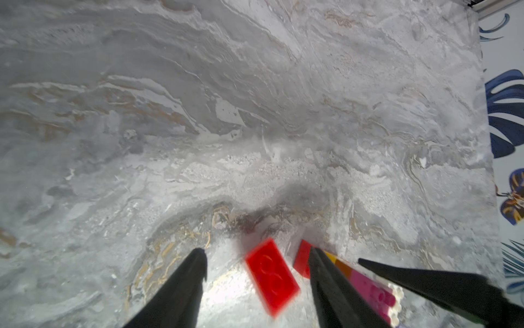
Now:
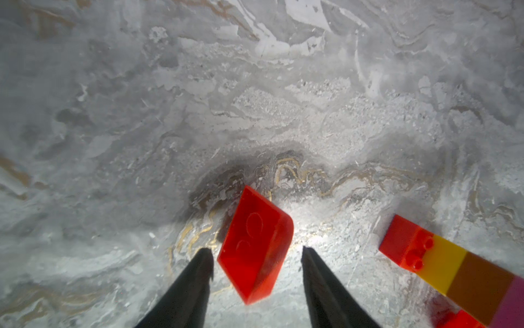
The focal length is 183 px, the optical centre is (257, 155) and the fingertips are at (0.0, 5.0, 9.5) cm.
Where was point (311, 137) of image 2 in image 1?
[237, 191]
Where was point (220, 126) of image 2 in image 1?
[171, 189]
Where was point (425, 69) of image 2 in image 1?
[308, 143]
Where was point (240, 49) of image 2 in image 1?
[186, 139]
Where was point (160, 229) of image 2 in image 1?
[121, 270]
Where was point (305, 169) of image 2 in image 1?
[234, 214]
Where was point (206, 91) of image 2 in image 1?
[162, 167]
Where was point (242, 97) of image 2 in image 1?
[187, 169]
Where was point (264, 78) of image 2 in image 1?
[203, 156]
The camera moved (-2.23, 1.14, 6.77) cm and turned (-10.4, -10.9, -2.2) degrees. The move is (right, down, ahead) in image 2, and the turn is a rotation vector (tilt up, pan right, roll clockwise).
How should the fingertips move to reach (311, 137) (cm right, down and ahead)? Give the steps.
In image 1: (237, 191)
Lens distortion: small
Without the rotation = (237, 191) rotated by (10.4, 10.9, 2.2) degrees = (271, 157)
Shift in x = 271 - 311 = -40 px
Pixels from centre = 271 - 257 = 14 px
Depth = (focal length · move right - pixels from centre · move ahead) / shift = (183 · (-2.23) - 14 · 6.77) / (-40) = (-408.09 - 94.78) / (-40) = -502.87 / (-40) = 12.6 cm
Right of the camera = (x - centre x) · depth / focal length = (311 - 257) · 12.6 / 183 = 3.7 cm
Down from the camera = (y - centre y) · depth / focal length = (137 - 155) · 12.6 / 183 = -1.2 cm
Offset = (right, down, depth) - fingertips = (3.7, -1.2, 12.6) - (0.0, 5.0, 9.5) = (3.7, -6.2, 3.1) cm
Between the fingers? no
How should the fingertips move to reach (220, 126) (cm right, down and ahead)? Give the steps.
In image 1: (171, 189)
Lens distortion: small, but non-square pixels can throw off triangulation
Estimated depth ≈ 11.2 cm
Right of the camera ≈ -2.3 cm
Down from the camera ≈ -1.6 cm
Offset = (right, down, depth) - fingertips = (-2.3, -1.6, 11.2) - (0.0, 5.0, 9.5) = (-2.3, -6.6, 1.7) cm
Between the fingers? no
